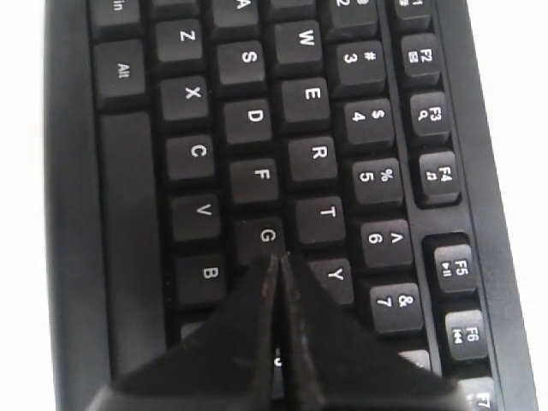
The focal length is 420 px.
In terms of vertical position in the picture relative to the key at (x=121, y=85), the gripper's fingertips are further down.
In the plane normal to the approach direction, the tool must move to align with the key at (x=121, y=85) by 4.9cm left and 5.7cm up.
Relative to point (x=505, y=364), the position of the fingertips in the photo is higher.
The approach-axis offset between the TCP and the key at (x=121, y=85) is 3.5cm.
